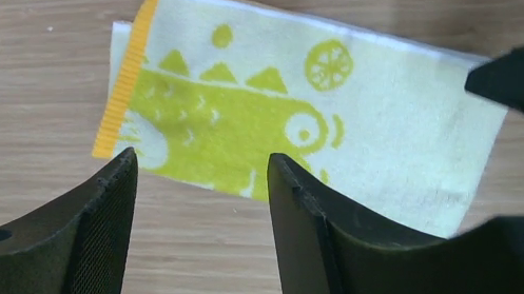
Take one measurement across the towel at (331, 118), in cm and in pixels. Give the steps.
Real size ≈ 26.0 cm
Opposite edges: (120, 67), (487, 157)
Apparent size = √((487 - 120)² + (157 - 67)²) = 378 px
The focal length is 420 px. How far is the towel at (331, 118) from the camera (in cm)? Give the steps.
Distance = focal length · real size / apparent size = 420 · 26.0 / 378 = 28.9 cm
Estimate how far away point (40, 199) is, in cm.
33.5
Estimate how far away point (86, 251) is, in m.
0.085
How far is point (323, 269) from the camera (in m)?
0.081
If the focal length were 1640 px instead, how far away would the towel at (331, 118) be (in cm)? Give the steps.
Distance = focal length · real size / apparent size = 1640 · 26.0 / 378 = 112.8 cm
